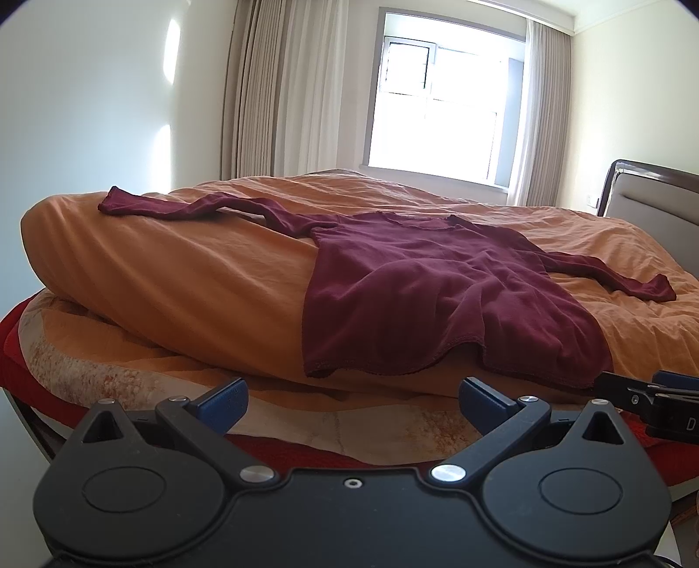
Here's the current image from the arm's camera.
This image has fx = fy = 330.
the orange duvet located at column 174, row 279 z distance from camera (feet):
1
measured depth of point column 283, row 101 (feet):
8
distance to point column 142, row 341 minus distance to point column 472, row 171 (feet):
-10
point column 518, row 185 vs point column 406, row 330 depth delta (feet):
8
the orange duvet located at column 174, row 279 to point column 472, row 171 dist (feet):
12
